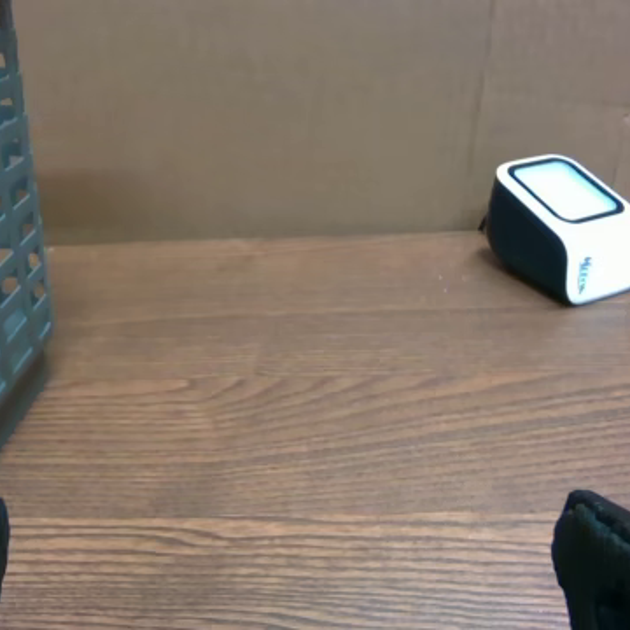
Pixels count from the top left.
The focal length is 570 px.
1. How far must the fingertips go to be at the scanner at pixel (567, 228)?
43.8 cm
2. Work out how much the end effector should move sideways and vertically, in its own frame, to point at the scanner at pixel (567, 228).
23.6 cm to the right / 6.3 cm down
